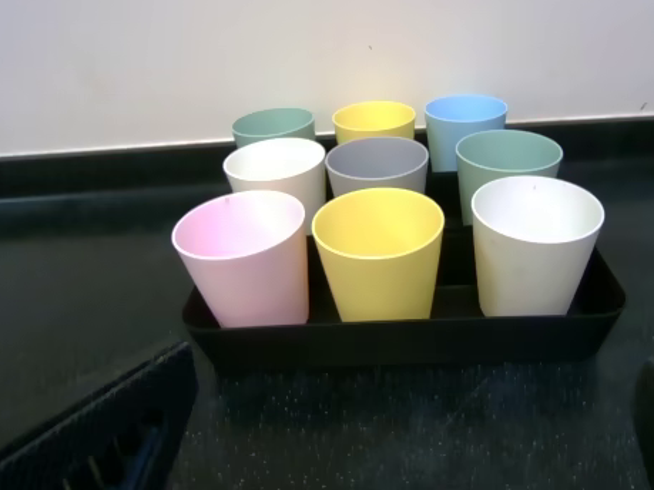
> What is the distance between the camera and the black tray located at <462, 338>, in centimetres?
26.9
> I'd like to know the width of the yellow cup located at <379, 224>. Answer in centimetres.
6.4
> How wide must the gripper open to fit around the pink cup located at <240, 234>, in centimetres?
6.3
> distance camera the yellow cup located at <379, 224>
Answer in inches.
11.6
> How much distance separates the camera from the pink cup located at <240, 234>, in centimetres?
28.8
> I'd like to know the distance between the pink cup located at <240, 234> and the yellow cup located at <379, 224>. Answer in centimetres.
8.8
